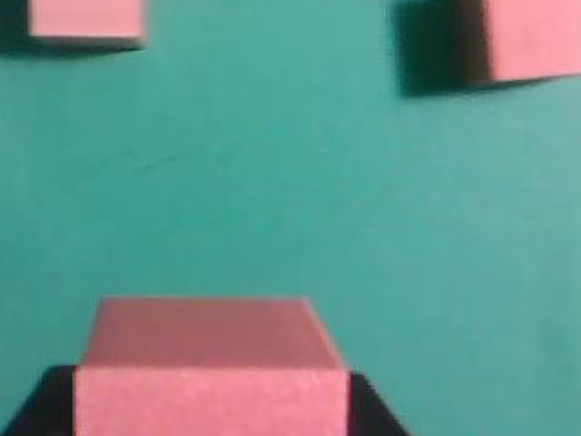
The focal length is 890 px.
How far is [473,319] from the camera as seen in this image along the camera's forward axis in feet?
0.94

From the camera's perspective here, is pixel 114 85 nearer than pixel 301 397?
No

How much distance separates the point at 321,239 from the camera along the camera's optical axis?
0.28 metres

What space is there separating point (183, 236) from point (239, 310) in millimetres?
155

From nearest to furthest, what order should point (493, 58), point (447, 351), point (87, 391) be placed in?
point (87, 391), point (493, 58), point (447, 351)

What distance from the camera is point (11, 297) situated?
10.69 inches

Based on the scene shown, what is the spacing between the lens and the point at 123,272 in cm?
27.5

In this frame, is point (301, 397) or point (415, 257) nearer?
point (301, 397)

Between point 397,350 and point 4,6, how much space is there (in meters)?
0.16

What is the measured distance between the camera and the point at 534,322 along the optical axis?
0.950 feet

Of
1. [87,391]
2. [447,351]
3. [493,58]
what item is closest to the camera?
[87,391]

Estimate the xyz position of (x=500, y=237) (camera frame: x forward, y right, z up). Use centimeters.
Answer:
(28.7, 6.5, -0.6)

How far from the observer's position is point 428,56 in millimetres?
280

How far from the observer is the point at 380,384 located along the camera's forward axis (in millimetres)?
286

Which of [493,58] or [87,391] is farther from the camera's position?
[493,58]

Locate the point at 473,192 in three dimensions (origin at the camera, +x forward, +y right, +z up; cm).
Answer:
(28.5, 5.7, 0.8)

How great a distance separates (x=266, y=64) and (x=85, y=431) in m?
0.19

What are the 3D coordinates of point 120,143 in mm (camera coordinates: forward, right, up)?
(272, -53, 23)

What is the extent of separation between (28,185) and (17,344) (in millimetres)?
50

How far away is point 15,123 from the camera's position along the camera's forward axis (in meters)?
0.27

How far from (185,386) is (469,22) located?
0.649ft

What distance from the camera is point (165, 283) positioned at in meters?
0.28

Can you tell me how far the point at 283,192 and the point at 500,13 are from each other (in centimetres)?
8.2
